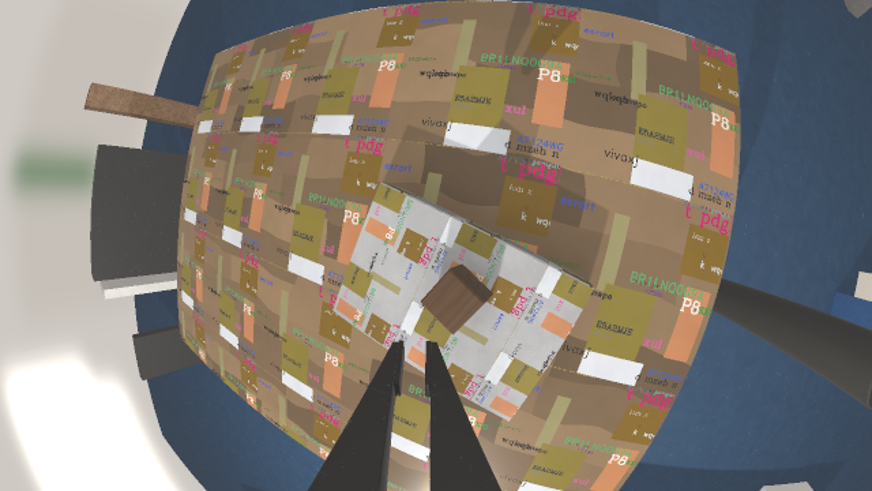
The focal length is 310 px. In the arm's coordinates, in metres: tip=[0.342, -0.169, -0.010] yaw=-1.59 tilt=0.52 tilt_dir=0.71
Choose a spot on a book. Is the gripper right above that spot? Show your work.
Book: pixel (495, 334)
Spot straight below the gripper: (443, 324)
Gap right in the picture ≈ 0.028 m
Gap up in the picture ≈ -0.014 m
Picture right, in the arm's axes = (cos(yaw), sin(yaw)) = (cos(-1.59), sin(-1.59)) = (-0.019, -1.000)
Picture up, in the arm's axes = (-sin(yaw), cos(yaw)) = (1.000, -0.019)
Move = gap right × picture right + gap up × picture up = 0.028 × (-0.019, -1.000) + (-0.014) × (1.000, -0.019) = (-0.015, -0.028) m
Target = tip + move = (0.342, -0.169) + (-0.015, -0.028) = (0.327, -0.197) m
Length of the move = √((-0.015)² + (-0.028)²) = 0.032 m
Lined up (within 0.02 m)? 0.032 ≥ 0.02, so no
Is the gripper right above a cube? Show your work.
Cube: pixel (455, 298)
Spot straight below the gripper: (443, 324)
Gap right in the picture ≈ 0.008 m
Gap up in the picture ≈ 0.017 m
Picture right, in the arm's axes = (cos(yaw), sin(yaw)) = (cos(-1.59), sin(-1.59)) = (-0.019, -1.000)
Picture up, in the arm's axes = (-sin(yaw), cos(yaw)) = (1.000, -0.019)
Move = gap right × picture right + gap up × picture up = 0.008 × (-0.019, -1.000) + 0.017 × (1.000, -0.019) = (0.017, -0.008) m
Target = tip + move = (0.342, -0.169) + (0.017, -0.008) = (0.359, -0.177) m
Length of the move = √(0.017² + (-0.008)²) = 0.019 m
Lined up (within 0.02 m)? 0.019 < 0.02, so yes
